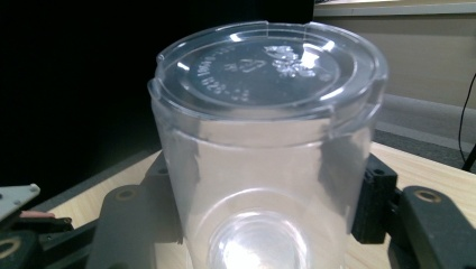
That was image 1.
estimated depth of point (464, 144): 1.2 m
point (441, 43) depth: 1.1 m
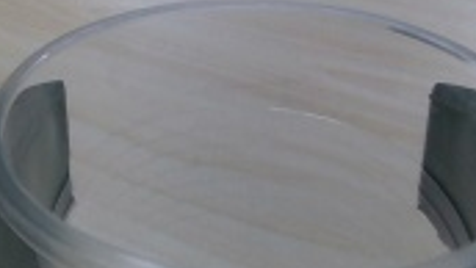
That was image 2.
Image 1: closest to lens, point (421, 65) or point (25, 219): point (25, 219)
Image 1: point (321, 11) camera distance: 1.5 m
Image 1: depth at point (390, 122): 1.5 m
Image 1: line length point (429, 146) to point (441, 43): 0.6 m
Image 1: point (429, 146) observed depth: 1.4 m
